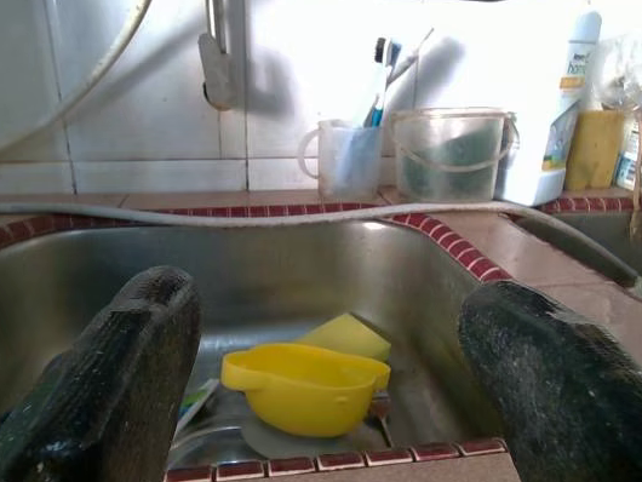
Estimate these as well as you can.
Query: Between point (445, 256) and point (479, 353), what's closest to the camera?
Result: point (479, 353)
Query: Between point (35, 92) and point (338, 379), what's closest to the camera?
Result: point (338, 379)
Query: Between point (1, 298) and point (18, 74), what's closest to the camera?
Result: point (1, 298)
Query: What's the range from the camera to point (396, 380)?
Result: 48.0 cm
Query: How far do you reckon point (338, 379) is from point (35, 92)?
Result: 41.0 cm
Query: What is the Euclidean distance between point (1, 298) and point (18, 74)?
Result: 23.1 cm
